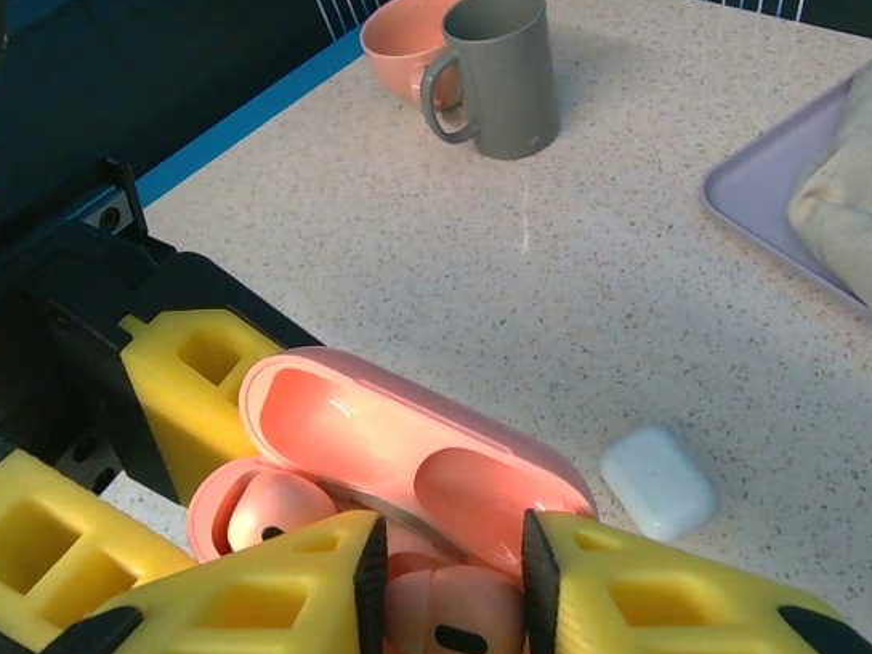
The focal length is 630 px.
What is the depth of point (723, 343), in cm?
38.8
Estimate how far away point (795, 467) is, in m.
0.334
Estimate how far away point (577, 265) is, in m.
0.453
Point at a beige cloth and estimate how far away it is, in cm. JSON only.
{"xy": [871, 210], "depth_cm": 39.2}
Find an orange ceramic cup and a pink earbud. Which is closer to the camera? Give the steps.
Orange ceramic cup: at (401, 37), depth ~ 61.2 cm
Pink earbud: at (279, 502), depth ~ 9.3 cm
Compare the depths: 9.3 < 61.2
Answer: pink earbud
